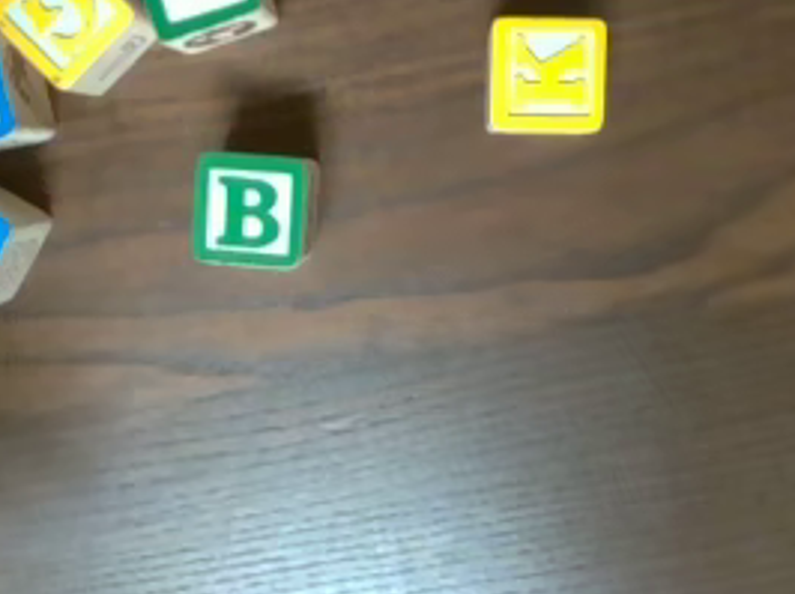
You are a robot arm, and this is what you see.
A gripper closing on the yellow cube located at (551,52) needs an opening of about 3.0 centimeters.
